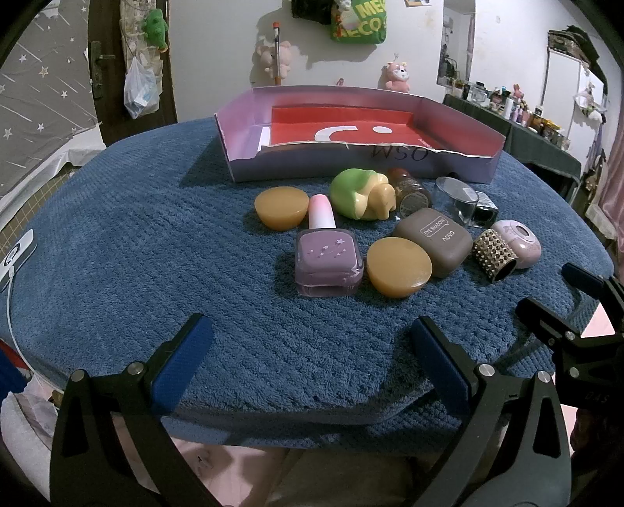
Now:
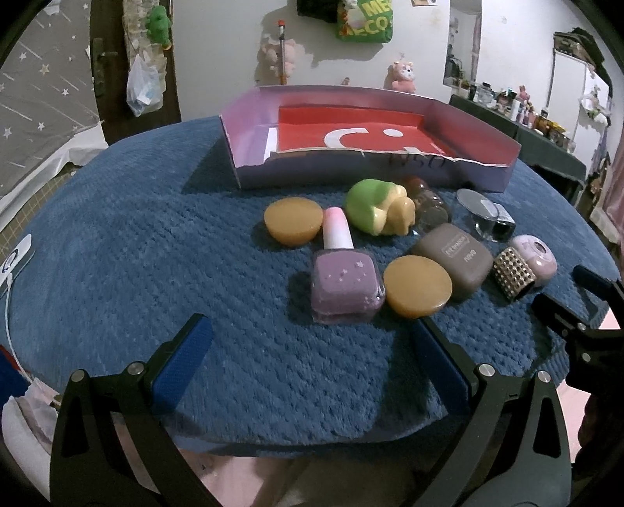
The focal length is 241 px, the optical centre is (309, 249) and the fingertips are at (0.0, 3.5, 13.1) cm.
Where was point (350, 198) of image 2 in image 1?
[334, 185]
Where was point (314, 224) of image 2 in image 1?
[300, 209]
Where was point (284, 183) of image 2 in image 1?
[276, 176]
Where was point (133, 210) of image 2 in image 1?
[132, 203]
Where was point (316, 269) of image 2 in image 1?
[299, 246]
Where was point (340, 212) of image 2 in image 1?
[324, 198]
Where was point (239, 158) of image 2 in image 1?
[233, 153]
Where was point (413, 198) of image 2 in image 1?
[395, 185]
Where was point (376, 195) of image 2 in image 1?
[357, 182]
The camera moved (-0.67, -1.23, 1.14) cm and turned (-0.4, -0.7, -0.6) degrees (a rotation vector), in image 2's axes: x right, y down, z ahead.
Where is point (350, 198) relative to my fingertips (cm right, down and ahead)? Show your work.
Match in image 1: (334, 185)
Lens distortion: small
Without the rotation = (334, 185) rotated by (0.4, 0.7, 0.6) degrees = (338, 183)
Disparity in y = 183 - 198 = -15 px
Pixels from centre = 183 - 249 = -66 px
Depth = (focal length × move down - pixels from centre × move ahead) / disparity = (241 × (-1.23) - (-66) × 1.14) / (-15) = (-296.43 - (-75.24)) / (-15) = -221.19 / (-15) = 14.7 cm
Right of the camera = (x - centre x) × depth / focal length = (350 - 309) × 14.7 / 241 = 2.5 cm
Down from the camera = (y - centre y) × depth / focal length = (198 - 249) × 14.7 / 241 = -3.1 cm
From the fingertips = (right, down, depth) - fingertips = (2.5, -3.1, 14.7) - (0.0, 3.5, 13.1) = (2.5, -6.6, 1.6) cm
Would the fingertips close on that exact spot? no
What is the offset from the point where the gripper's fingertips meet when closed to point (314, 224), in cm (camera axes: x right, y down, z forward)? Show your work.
Match in image 1: (300, 209)
Lens distortion: small
Without the rotation = (300, 209) rotated by (0.4, 0.7, 0.6) degrees = (303, 207)
Disparity in y = 207 - 224 = -17 px
Pixels from centre = 207 - 249 = -42 px
Depth = (focal length × move down - pixels from centre × move ahead) / disparity = (241 × (-1.23) - (-42) × 1.14) / (-17) = (-296.43 - (-47.88)) / (-17) = -248.55 / (-17) = 14.6 cm
Right of the camera = (x - centre x) × depth / focal length = (314 - 309) × 14.6 / 241 = 0.3 cm
Down from the camera = (y - centre y) × depth / focal length = (224 - 249) × 14.6 / 241 = -1.5 cm
From the fingertips = (right, down, depth) - fingertips = (0.3, -1.5, 14.6) - (0.0, 3.5, 13.1) = (0.3, -5.0, 1.5) cm
Would the fingertips close on that exact spot? no
